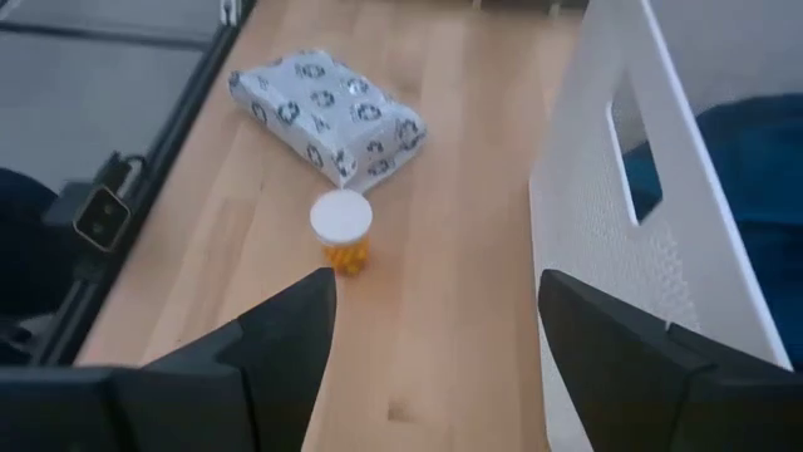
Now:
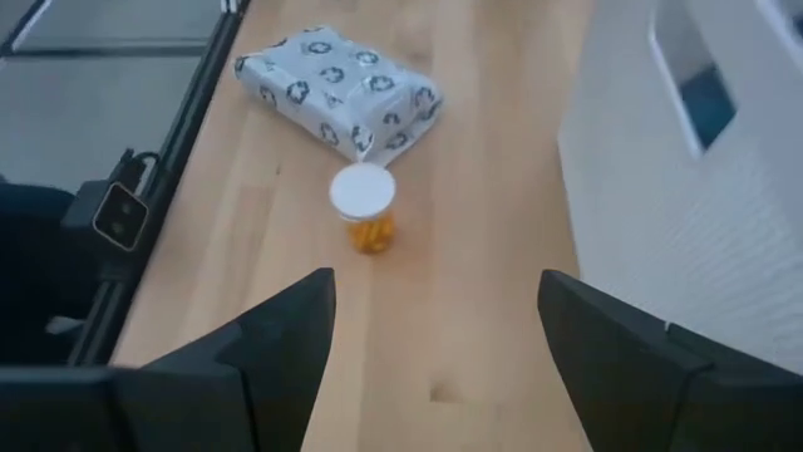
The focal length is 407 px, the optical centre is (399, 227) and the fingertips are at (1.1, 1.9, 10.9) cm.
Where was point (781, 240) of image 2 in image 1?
[689, 305]
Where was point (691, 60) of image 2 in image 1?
[635, 137]
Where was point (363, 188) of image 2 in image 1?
[341, 215]
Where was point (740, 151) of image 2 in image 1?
[662, 232]
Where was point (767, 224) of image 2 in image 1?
[678, 297]
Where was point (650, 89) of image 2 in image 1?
[603, 157]
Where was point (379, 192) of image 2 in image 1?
[356, 220]
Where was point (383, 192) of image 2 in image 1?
[360, 220]
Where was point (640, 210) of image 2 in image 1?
[589, 262]
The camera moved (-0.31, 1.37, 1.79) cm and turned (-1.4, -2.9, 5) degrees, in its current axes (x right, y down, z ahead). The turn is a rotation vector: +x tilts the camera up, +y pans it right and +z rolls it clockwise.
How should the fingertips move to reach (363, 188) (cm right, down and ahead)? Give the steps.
Same point in image 1: (341, 215)
Lens distortion: small
With the camera's turn undone = (341, 215) rotated by (1.4, 2.9, -5) degrees = (361, 209)
Shift in y = 209 - 188 = 21 px
Pixels from centre = 209 - 227 = -18 px
Depth = (focal length * move down - pixels from centre * move ahead) / shift = (407 * 1.37 - (-18) * 1.79) / 21 = (557.59 - (-32.22)) / 21 = 589.81 / 21 = 28.1 cm
Right of the camera = (x - centre x) * depth / focal length = (363 - 399) * 28.1 / 407 = -2.5 cm
Down from the camera = (y - centre y) * depth / focal length = (188 - 227) * 28.1 / 407 = -2.7 cm
From the fingertips = (right, down, depth) - fingertips = (-2.5, -2.7, 28.1) - (1.1, 1.9, 10.9) = (-3.6, -4.6, 17.2) cm
Between the fingers? no
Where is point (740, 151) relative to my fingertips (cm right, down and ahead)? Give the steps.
Same point in image 1: (662, 232)
Lens distortion: small
With the camera's turn undone = (662, 232) rotated by (1.4, 2.9, -5) degrees = (691, 197)
Shift in x = 691 - 740 = -49 px
Pixels from centre = 691 - 399 = 292 px
Depth = (focal length * move right - pixels from centre * move ahead) / shift = (407 * (-0.31) - 292 * 1.79) / (-49) = (-126.17 - 522.68) / (-49) = -648.85 / (-49) = 13.2 cm
Right of the camera = (x - centre x) * depth / focal length = (740 - 399) * 13.2 / 407 = 11.1 cm
Down from the camera = (y - centre y) * depth / focal length = (151 - 227) * 13.2 / 407 = -2.5 cm
From the fingertips = (right, down, depth) - fingertips = (11.1, -2.5, 13.2) - (1.1, 1.9, 10.9) = (10.0, -4.4, 2.3) cm
Between the fingers? no
